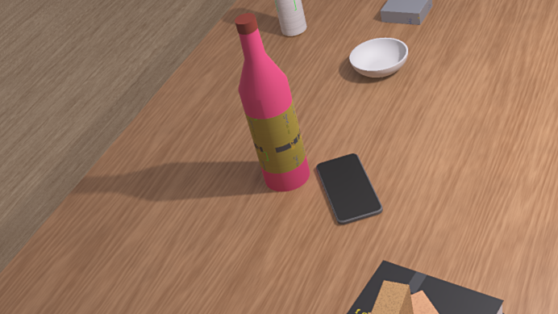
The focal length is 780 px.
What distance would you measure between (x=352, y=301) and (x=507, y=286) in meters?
0.203

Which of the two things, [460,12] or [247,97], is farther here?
[460,12]

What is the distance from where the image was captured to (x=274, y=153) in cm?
121.5

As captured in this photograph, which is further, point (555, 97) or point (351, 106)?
point (351, 106)

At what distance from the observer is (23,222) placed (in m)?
2.368

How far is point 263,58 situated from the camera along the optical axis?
3.732 feet

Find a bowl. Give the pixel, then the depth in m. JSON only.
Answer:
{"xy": [379, 56], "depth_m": 1.494}

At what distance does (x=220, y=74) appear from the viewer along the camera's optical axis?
1.576 m

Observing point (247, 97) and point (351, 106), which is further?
point (351, 106)

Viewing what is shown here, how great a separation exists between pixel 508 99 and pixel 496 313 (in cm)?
47.0

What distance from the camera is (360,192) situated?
1.216 metres

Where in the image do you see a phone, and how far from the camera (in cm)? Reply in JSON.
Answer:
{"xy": [348, 189], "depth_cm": 122.7}

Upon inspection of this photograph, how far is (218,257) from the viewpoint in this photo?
1.184 m

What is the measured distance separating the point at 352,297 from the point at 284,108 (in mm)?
298

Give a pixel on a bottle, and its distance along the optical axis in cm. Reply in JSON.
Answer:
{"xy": [270, 112], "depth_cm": 116.6}

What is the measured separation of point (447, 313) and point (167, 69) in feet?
6.738

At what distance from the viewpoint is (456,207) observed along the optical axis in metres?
1.162

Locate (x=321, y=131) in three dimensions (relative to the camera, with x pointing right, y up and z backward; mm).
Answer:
(74, 44, -1365)

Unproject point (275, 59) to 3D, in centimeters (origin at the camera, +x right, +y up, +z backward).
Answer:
(-0.7, 19.6, -157.6)

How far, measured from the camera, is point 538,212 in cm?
112.1
